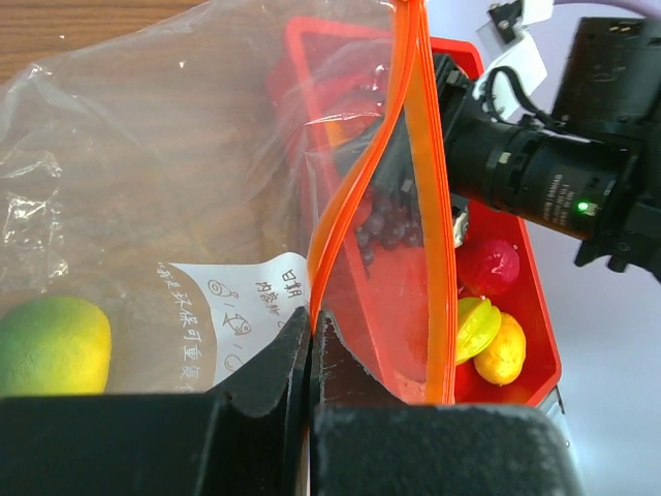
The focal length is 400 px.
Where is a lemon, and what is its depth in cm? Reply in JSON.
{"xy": [499, 364], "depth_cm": 48.1}
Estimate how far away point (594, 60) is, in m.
0.205
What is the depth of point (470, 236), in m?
0.532
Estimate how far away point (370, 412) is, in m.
0.033
